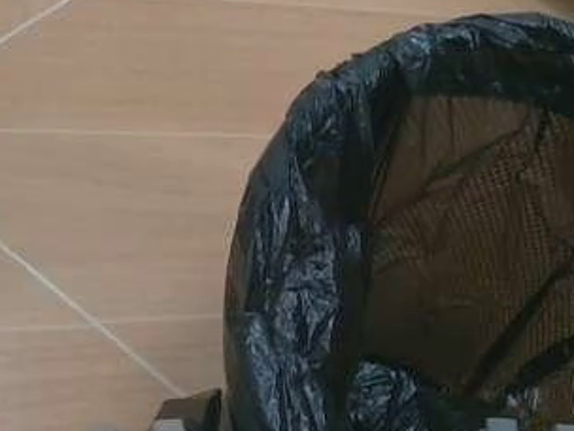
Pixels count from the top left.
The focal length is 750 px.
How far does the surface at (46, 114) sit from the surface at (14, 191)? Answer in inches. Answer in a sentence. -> A straight line from the surface at (14, 191) to the surface at (46, 114) would be 3 inches long.
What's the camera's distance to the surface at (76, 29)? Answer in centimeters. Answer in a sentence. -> Looking through the camera, the surface at (76, 29) is about 58 centimeters away.
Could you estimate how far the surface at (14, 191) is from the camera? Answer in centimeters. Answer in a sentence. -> Measured from the camera, the surface at (14, 191) is 49 centimeters away.
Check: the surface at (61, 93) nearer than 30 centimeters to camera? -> No.
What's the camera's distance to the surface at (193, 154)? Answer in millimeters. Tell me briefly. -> The surface at (193, 154) is at a depth of 537 millimeters.
